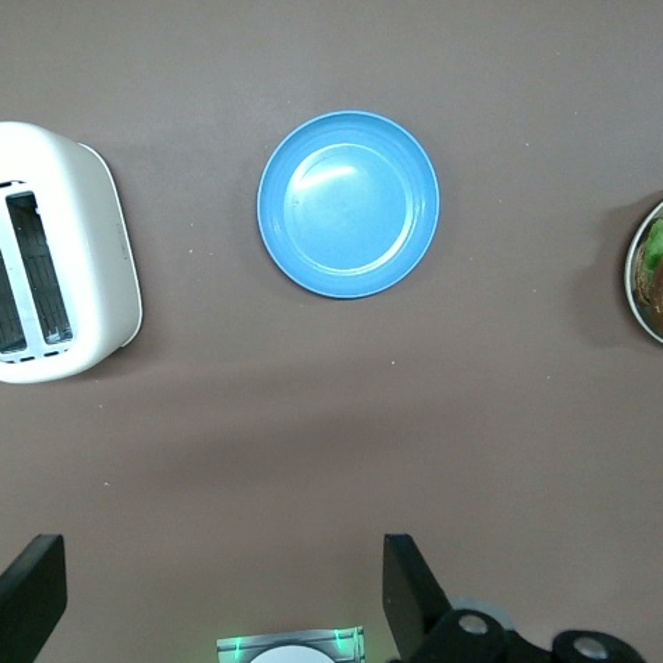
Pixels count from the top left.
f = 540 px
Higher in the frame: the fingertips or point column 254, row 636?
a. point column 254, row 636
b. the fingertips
b
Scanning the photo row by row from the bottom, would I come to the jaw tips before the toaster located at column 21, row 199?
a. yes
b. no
a
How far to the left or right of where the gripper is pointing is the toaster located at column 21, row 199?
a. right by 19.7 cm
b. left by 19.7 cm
b
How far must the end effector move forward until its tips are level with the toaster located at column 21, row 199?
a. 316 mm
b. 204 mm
a
